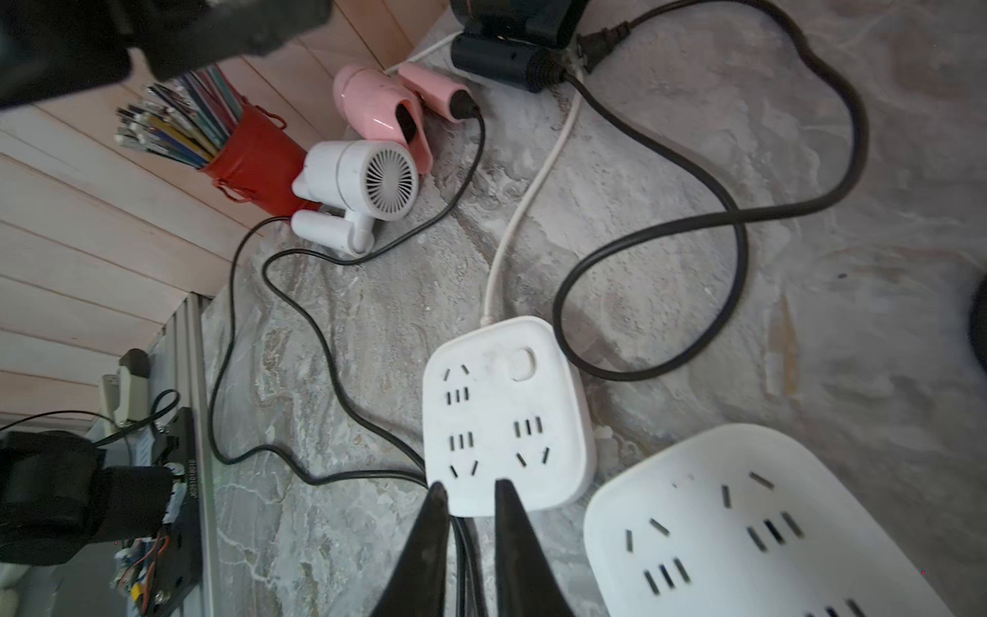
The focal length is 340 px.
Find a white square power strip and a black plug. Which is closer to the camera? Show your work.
White square power strip: at (505, 414), depth ~ 19.2 cm
Black plug: at (594, 46), depth ~ 27.8 cm
Compare the depths: 19.2 < 27.8
Closer to the camera: white square power strip
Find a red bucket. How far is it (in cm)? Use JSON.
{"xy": [258, 163], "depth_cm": 37.9}
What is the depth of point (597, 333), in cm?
21.1
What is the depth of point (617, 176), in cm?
24.2
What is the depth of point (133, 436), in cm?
45.3
